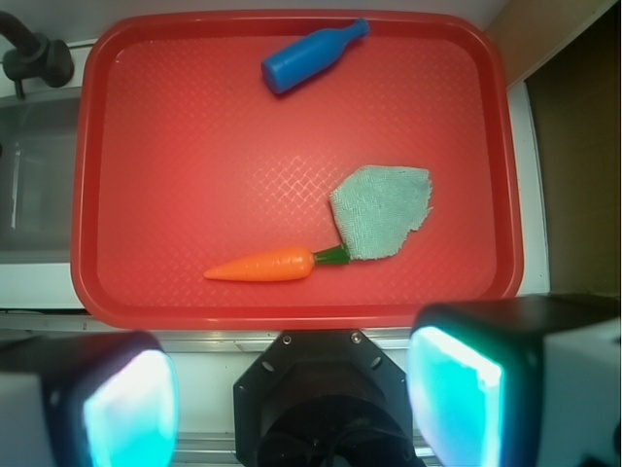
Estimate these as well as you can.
Operator: From where this photo was taken, how far away is pixel column 388, row 211 (inches)? Round it.
Robot: 11 inches
Operator: How much distance separates the camera from pixel column 169, row 284 (inches)? Round it.
Robot: 11 inches
Operator: Estimate the camera's range to pixel column 241, row 405. Answer in inches. Round it.
Robot: 10 inches
Operator: what is distance between pixel column 169, row 284 and pixel column 241, row 405
Answer in inches. Round it.
Robot: 5 inches
Operator: What's the distance to pixel column 121, row 169 from the camera position (inches)? Round it.
Robot: 12 inches
